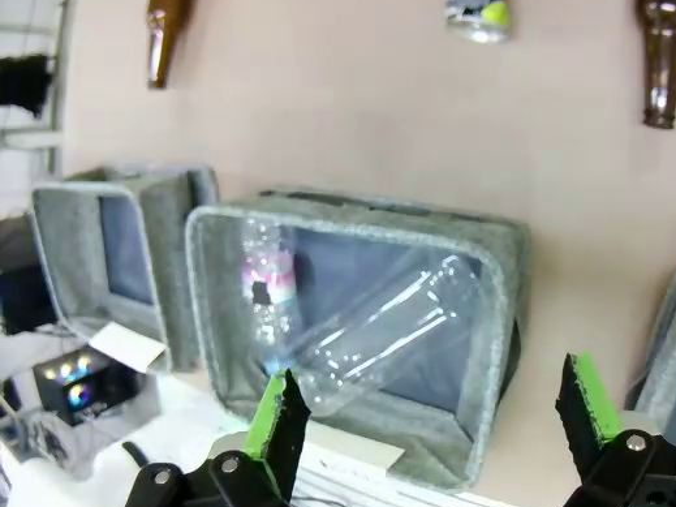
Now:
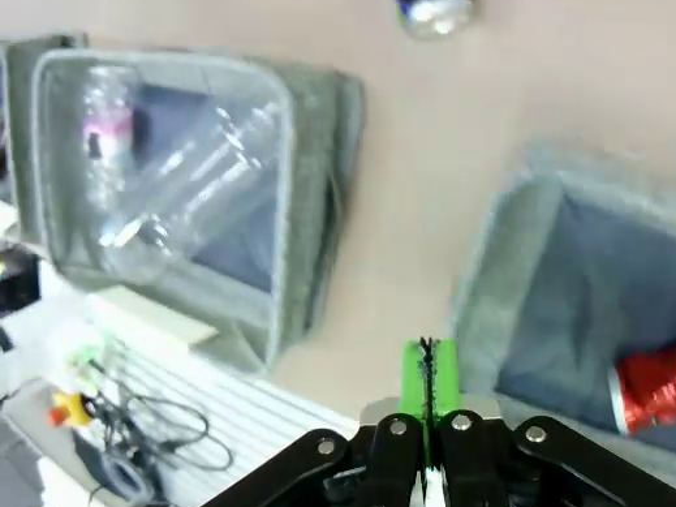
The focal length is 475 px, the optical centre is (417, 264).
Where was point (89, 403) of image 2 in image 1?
hidden
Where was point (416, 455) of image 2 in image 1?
on the gripper
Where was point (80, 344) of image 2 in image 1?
hidden
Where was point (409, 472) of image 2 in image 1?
on the gripper
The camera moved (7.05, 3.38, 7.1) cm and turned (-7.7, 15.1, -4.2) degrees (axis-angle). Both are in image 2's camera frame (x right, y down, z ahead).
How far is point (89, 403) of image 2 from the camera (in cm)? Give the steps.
Same point in image 1: hidden, so can't triangulate
Depth by eye ≈ 75.4 cm
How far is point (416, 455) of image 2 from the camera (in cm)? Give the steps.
Same point in image 1: it moves with the camera, so can't triangulate
Depth by eye ≈ 10.4 cm
